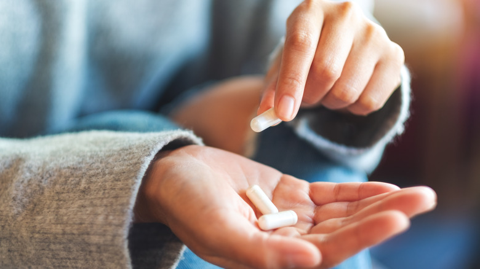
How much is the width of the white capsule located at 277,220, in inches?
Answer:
0.3
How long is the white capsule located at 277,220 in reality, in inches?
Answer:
0.8
